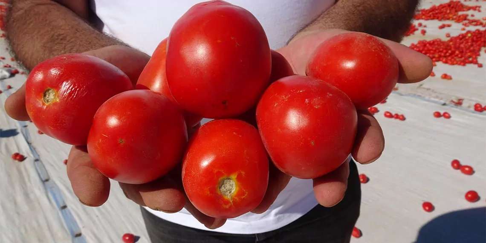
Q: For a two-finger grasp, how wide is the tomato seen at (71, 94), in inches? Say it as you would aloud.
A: Two inches.
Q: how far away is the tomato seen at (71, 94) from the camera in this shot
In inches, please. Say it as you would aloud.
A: Ten inches.
